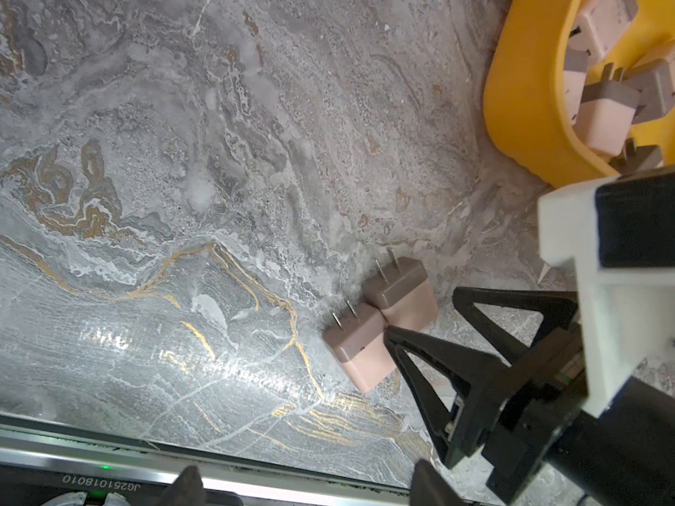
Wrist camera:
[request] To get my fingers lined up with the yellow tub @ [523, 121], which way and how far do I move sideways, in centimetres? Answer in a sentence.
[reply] The left-right offset of the yellow tub @ [523, 121] with respect to the end effector is 13.5 cm to the right.
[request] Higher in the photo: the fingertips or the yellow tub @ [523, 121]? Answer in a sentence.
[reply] The yellow tub @ [523, 121] is higher in the photo.
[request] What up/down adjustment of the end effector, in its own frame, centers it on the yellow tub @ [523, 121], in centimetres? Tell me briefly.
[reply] You'd move 8.6 cm up.
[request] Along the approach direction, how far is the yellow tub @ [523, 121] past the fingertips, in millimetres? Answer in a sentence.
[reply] The yellow tub @ [523, 121] lies ahead of the gripper tips, along the gripper axis, by 164 mm.
